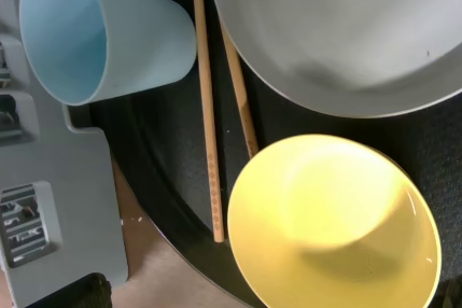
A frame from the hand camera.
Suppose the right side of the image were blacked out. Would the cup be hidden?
No.

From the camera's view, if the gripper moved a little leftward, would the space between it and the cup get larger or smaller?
Smaller.

